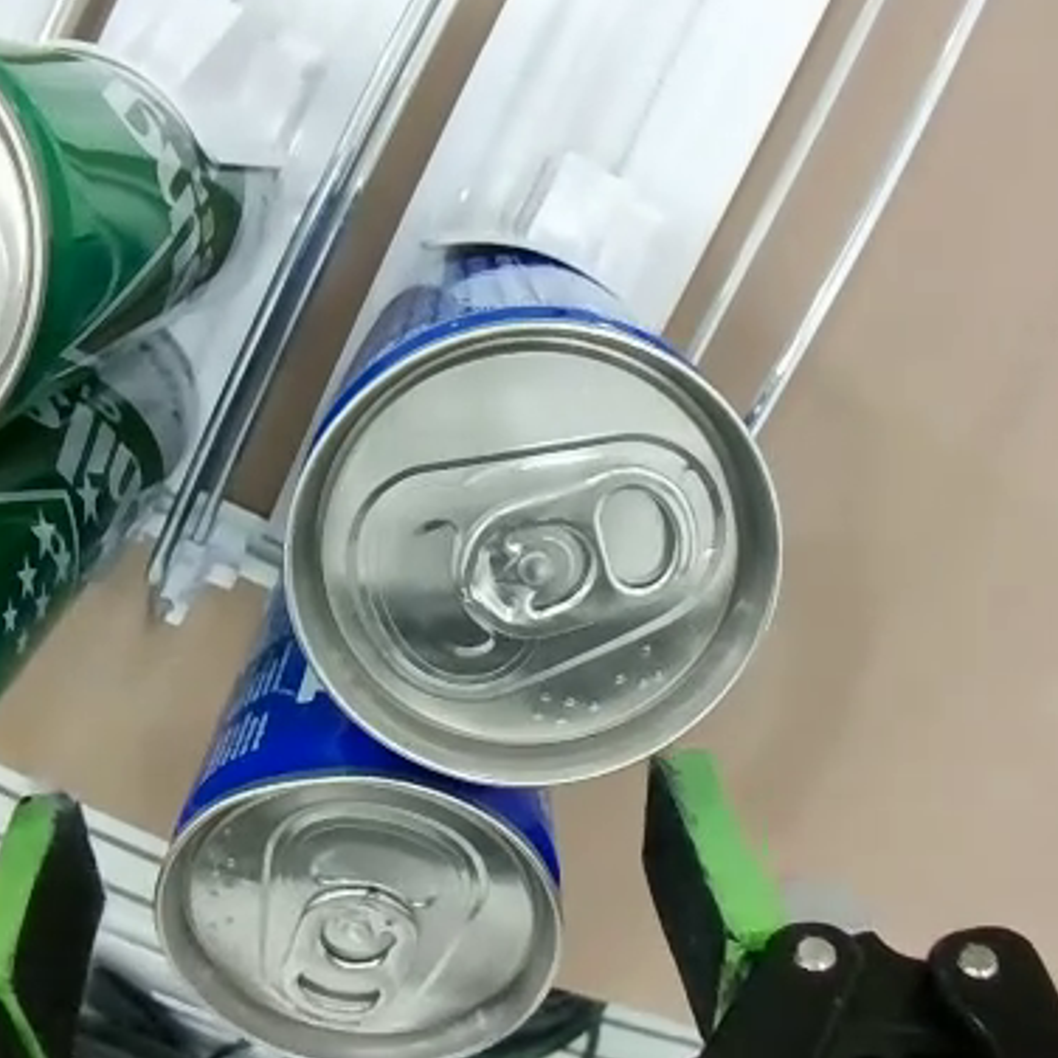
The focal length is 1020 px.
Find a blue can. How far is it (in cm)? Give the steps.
Location: (533, 544)
Edge pixels: (323, 422), (750, 651)
Span in pixels = sqrt((750 - 323)**2 + (651 - 422)**2) = 485 px
True span ~ 5.1 cm
Distance = focal length * true span / span in pixels = 1020 * 5.1 / 485 = 10.7 cm
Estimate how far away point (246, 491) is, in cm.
24.6
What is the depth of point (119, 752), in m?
0.274
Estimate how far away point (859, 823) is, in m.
0.282
